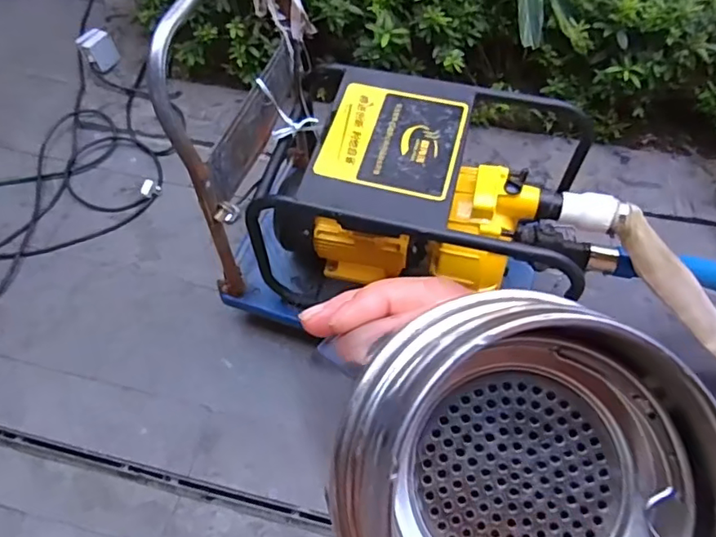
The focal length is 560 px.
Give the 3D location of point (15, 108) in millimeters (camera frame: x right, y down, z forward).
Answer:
(-1053, -491, 1720)

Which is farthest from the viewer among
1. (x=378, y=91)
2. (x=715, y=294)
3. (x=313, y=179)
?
(x=715, y=294)

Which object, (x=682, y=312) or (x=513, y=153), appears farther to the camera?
(x=513, y=153)

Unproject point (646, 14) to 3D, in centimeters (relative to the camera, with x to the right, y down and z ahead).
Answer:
(74.5, -65.8, 144.4)

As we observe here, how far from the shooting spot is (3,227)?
1516 millimetres

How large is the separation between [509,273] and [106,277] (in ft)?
3.39

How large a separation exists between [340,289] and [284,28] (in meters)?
0.55

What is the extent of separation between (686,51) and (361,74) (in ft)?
3.08

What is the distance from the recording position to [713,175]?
162.1 centimetres

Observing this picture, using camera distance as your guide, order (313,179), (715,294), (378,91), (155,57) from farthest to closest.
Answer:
(715,294) → (378,91) → (313,179) → (155,57)

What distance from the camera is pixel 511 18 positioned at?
64.50 inches

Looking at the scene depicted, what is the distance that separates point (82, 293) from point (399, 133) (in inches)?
37.93

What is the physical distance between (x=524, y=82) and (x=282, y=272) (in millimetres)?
980

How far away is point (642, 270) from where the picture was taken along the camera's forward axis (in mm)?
1061

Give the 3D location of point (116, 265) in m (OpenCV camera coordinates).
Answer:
(-0.644, -0.008, 1.490)

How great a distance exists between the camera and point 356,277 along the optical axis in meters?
1.25

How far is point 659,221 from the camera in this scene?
5.058ft

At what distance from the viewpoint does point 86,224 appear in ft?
5.04

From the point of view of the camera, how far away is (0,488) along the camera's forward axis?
1.24m

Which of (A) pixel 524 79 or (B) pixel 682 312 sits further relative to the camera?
(A) pixel 524 79

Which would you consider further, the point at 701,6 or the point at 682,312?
the point at 701,6

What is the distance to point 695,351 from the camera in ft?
4.18

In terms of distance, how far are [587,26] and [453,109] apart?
736 millimetres
